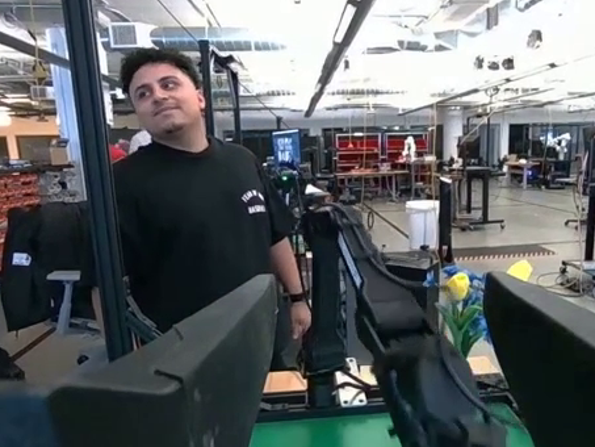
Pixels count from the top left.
Question: How far back from the lens is the person at (206, 217)? Give it in centimetres. Digits only.
Answer: 99.2

Question: Tell me if the point at (327, 417) is beyond 130 centimeters from the camera.
Answer: No.

Question: Which is nearer in depth, the point at (297, 392) or the point at (289, 42)?
Answer: point at (297, 392)

Question: Which is the closer of the two, the point at (480, 151) or the point at (523, 402)?
Answer: point at (523, 402)

Question: is the point at (184, 133) further away than 200 centimeters from cam
Answer: No.

Question: So how far away from us is the point at (108, 249) in this picture? Give it in centimetres. Digits only.
Answer: 77.0

Question: What's the spatial distance between the person at (206, 217) and the point at (480, 151)? Give it in centimetres. Digits only.
Answer: 486.8

